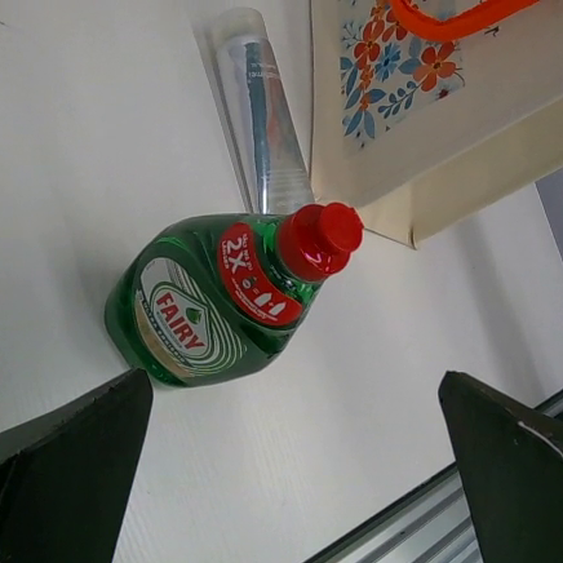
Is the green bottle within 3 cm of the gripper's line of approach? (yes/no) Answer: No.
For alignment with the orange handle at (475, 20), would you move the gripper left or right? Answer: Right.
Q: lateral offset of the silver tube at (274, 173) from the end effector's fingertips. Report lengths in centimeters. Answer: 2.5 cm left.
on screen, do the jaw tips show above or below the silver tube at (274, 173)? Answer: Below.
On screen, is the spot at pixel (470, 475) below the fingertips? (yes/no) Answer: Yes.
